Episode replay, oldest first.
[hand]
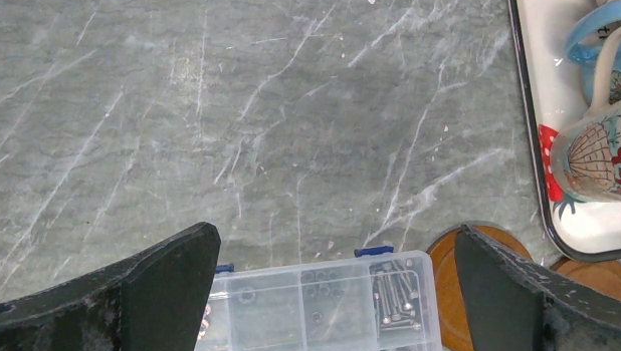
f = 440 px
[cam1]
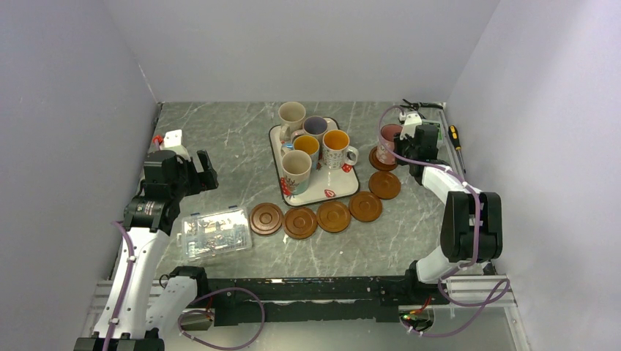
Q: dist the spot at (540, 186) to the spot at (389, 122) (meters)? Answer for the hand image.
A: About 0.148 meters
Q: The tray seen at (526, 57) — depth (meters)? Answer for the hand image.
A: About 0.380 meters
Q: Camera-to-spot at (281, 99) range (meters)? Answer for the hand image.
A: About 0.367 meters
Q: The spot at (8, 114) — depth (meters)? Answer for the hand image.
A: About 0.349 meters
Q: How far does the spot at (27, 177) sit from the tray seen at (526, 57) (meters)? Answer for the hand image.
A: About 0.426 meters
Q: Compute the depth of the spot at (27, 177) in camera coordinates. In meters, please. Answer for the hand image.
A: About 0.345 meters
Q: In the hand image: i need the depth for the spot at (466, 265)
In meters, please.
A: About 0.132 meters
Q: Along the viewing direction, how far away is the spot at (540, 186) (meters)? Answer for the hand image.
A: About 0.368 meters
